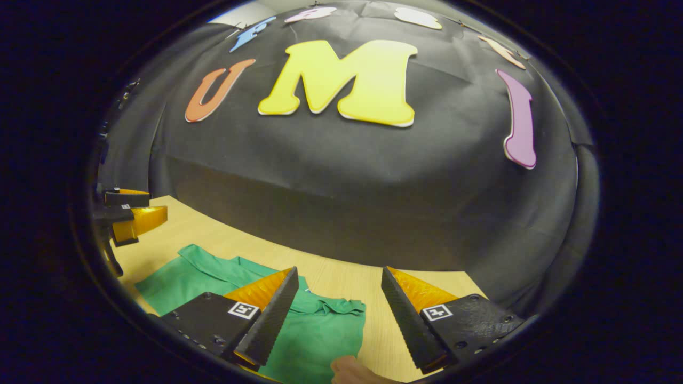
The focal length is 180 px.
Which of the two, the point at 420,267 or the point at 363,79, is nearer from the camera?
the point at 363,79

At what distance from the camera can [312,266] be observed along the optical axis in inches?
13.73

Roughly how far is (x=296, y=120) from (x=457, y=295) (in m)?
0.58

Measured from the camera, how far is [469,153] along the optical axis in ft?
0.82

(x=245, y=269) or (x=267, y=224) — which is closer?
(x=245, y=269)

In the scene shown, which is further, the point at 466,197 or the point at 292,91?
the point at 292,91

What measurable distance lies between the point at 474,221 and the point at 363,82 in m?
0.42

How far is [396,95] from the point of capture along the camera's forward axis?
270 millimetres

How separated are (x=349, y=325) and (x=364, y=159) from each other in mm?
324

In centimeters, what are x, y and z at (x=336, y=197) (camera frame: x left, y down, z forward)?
(1.3, 0.2, 32.2)

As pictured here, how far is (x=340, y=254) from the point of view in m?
0.38

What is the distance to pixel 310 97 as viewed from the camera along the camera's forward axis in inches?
11.89

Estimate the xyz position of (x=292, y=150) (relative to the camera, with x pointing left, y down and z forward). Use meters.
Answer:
(0.102, -0.106, 0.318)

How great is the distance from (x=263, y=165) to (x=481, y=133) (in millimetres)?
465

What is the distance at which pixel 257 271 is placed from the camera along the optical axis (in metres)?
0.28

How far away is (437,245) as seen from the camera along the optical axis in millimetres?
333

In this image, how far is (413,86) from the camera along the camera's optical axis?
260 mm

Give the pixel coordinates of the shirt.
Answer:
[320,330]
